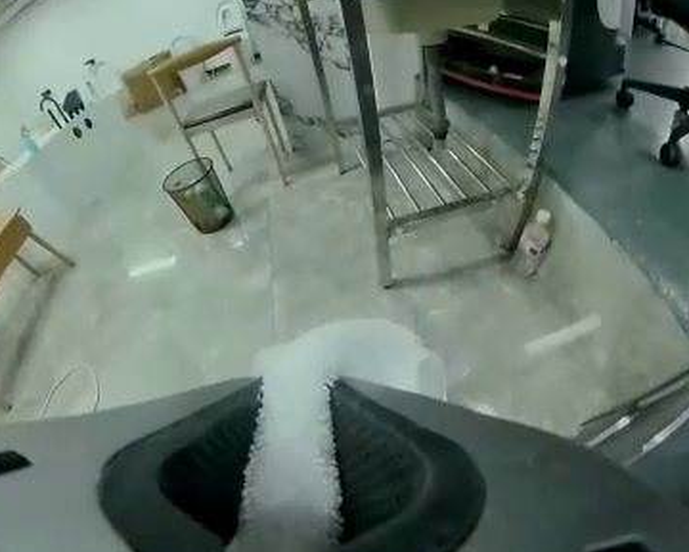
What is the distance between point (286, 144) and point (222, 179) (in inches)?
16.25

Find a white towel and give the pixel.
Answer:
(343, 363)

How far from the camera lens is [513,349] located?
71.6 cm

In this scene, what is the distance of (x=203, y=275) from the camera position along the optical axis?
3.405 ft

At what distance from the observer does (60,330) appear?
957 mm

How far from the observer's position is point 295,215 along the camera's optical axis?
3.811ft

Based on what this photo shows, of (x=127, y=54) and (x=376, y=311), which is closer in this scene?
(x=376, y=311)

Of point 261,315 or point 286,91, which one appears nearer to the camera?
point 261,315

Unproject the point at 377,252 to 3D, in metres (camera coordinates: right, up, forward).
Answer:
(0.089, 0.062, 0.762)

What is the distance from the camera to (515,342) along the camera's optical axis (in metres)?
0.726

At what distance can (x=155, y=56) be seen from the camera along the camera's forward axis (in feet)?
9.874

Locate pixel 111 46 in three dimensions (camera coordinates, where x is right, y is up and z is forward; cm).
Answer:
(-354.7, 352.4, 273.4)

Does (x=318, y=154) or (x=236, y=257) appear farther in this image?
(x=318, y=154)

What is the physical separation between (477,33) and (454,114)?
0.338 meters

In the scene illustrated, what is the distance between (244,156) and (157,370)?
1.311m

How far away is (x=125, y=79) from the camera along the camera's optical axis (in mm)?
2840

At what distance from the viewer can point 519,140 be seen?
72.3cm

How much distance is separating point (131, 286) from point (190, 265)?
12.33 inches
